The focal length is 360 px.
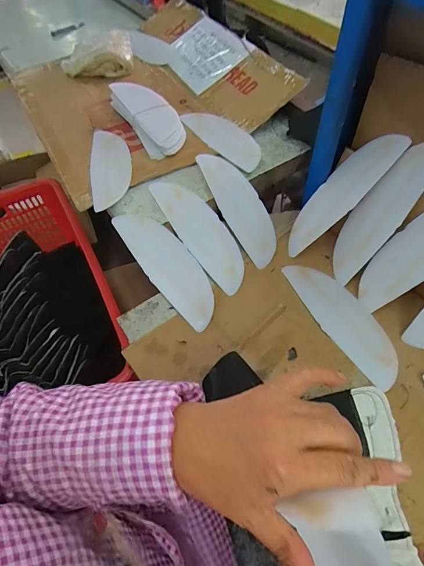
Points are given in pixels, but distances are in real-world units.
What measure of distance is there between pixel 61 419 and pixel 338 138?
495 millimetres

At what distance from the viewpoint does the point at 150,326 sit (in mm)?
535

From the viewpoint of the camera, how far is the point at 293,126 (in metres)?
0.665

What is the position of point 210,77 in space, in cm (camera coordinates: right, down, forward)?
(-0.3, -44.5, 77.0)

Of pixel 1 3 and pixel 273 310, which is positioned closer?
pixel 273 310

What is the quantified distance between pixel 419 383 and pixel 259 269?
26.7cm

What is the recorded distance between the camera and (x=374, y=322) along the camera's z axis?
49.4cm

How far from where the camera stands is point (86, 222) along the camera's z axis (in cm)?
115.5

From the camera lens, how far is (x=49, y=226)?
3.171 ft

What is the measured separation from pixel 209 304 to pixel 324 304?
0.548 ft

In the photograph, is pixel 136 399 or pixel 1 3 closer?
pixel 136 399

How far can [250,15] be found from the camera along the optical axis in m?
0.922

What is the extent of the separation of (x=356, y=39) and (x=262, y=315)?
0.350 m

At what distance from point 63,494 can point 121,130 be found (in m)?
0.677

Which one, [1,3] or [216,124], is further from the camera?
[1,3]

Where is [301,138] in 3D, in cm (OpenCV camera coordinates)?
(16.7, -27.1, 66.7)

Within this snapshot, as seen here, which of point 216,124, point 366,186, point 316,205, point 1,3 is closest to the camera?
point 366,186

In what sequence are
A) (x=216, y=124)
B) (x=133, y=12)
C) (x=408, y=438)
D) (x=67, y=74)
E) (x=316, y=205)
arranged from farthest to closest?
(x=133, y=12), (x=67, y=74), (x=216, y=124), (x=316, y=205), (x=408, y=438)

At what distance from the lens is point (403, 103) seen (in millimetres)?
446

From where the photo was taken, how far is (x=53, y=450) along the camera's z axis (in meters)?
0.259

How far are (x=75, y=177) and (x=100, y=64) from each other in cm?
33.0

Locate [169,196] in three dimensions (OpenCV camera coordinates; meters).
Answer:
(-0.069, -0.141, 0.576)

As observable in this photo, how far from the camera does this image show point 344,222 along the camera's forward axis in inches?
21.38
